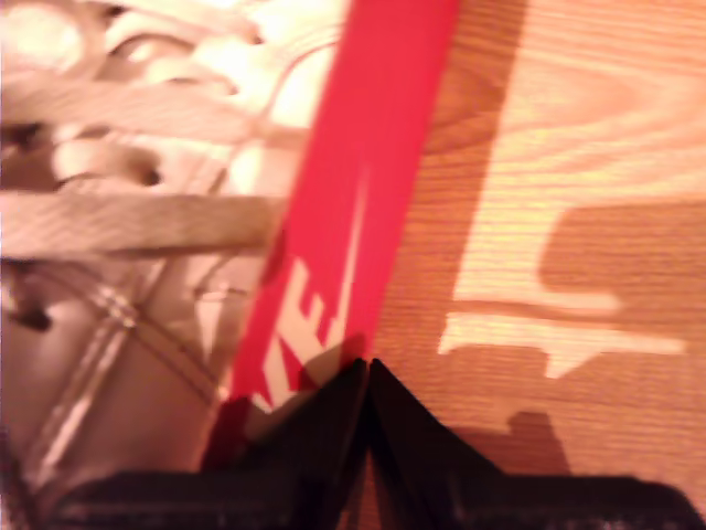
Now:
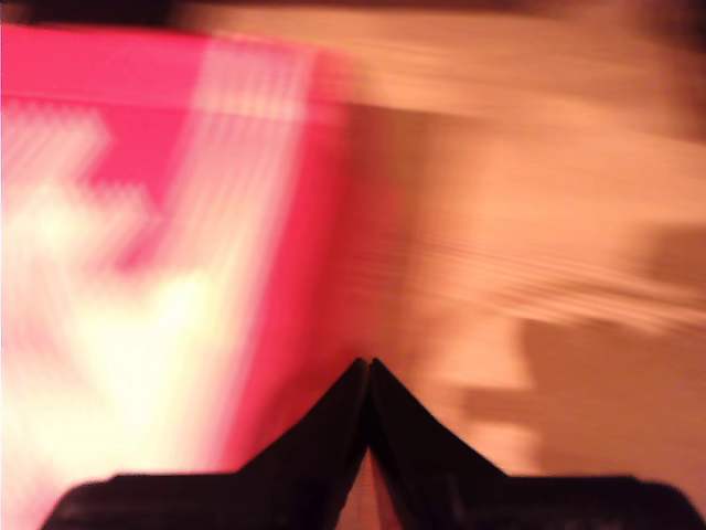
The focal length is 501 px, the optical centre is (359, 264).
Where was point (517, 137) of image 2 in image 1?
out of view
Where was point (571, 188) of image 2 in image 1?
out of view
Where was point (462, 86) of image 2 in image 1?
out of view
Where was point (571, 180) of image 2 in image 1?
out of view
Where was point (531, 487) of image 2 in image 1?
on the gripper
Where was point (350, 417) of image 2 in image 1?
on the gripper
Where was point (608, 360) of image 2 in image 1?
out of view
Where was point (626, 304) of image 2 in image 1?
out of view
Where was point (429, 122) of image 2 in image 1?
out of view
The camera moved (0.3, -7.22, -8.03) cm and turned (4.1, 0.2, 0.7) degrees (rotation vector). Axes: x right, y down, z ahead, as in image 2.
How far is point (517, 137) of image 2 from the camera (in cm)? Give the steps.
Same point in image 1: out of view, so can't triangulate
Estimated depth: about 27.0 cm
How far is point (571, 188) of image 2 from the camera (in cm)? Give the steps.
Same point in image 1: out of view, so can't triangulate
Estimated depth: about 25.5 cm
